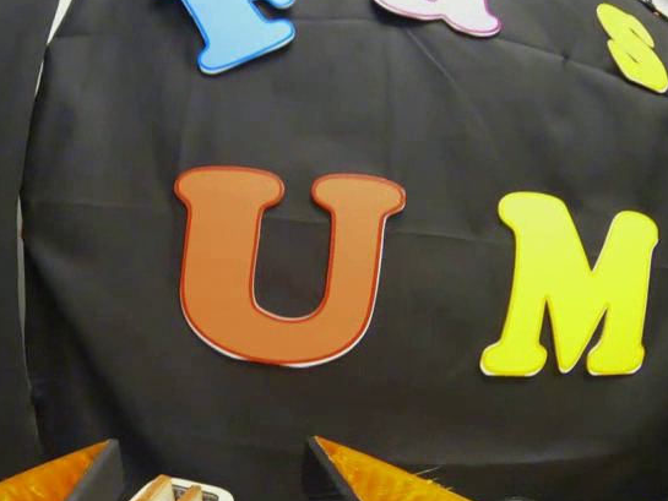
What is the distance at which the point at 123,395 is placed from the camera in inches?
18.95

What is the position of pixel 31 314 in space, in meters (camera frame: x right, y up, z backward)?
(-0.480, -0.114, -0.482)

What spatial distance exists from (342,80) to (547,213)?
0.363 m

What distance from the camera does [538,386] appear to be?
0.496m

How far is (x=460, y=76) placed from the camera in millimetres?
526

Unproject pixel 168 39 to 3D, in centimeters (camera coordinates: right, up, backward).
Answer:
(-24.4, 40.9, -52.2)

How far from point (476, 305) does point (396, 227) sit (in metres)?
0.162

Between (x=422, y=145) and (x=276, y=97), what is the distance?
0.218 m

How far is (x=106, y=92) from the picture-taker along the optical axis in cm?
50.4

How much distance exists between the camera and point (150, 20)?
520mm

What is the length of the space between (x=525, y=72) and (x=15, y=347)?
3.150ft

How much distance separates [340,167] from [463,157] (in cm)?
18.1

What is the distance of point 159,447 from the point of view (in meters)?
0.479

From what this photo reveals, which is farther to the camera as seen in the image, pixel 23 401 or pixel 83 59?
pixel 83 59

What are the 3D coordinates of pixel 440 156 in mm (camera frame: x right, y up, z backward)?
(156, 148, -524)

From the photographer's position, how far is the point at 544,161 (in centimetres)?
52.0

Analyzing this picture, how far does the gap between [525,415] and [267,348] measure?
41.0cm

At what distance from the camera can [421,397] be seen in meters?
0.495

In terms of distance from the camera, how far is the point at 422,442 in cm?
49.0
